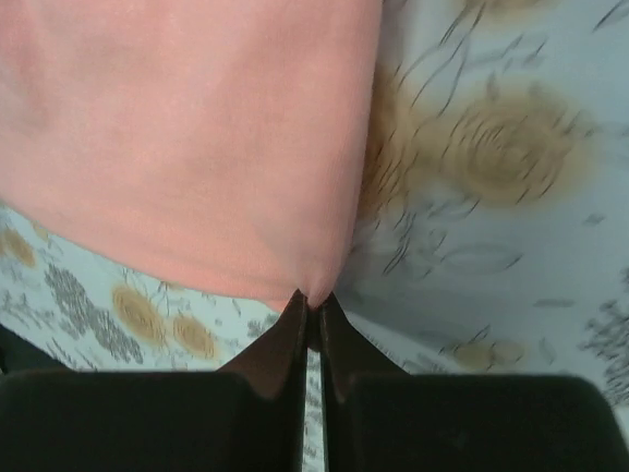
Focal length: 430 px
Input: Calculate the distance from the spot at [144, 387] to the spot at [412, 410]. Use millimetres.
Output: 21 mm.
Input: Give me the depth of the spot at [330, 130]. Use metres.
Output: 0.11 m.
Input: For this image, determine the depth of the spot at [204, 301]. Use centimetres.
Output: 19 cm.
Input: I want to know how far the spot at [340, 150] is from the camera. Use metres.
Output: 0.11 m.
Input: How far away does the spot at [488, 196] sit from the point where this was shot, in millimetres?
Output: 108 mm.
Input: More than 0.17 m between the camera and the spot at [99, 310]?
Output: Yes.
